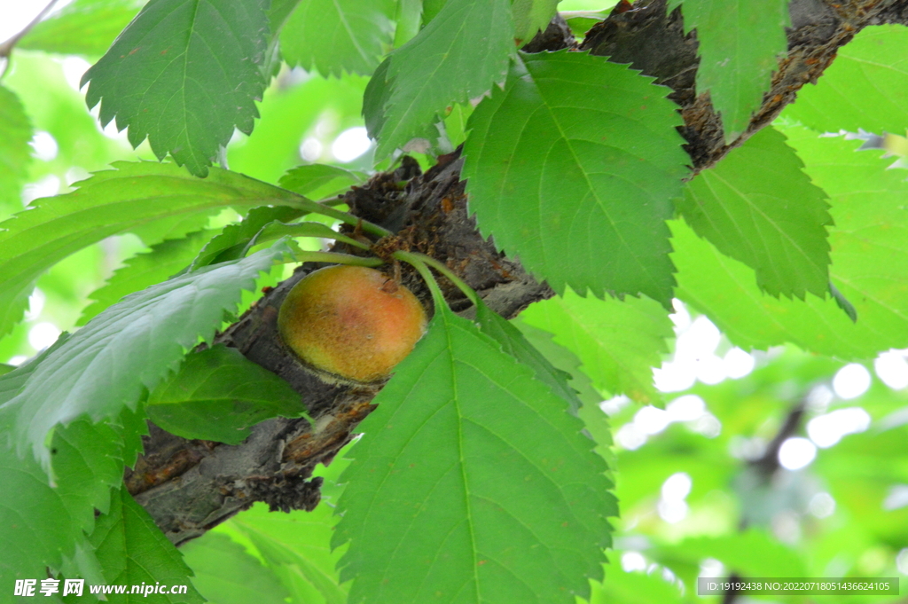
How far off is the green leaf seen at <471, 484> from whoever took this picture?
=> ~26.7 centimeters.
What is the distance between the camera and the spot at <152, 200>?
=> ~32.3 centimeters.
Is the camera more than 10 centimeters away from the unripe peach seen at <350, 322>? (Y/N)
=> Y.
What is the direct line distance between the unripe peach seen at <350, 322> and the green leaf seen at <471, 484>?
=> ~5.3 centimeters.
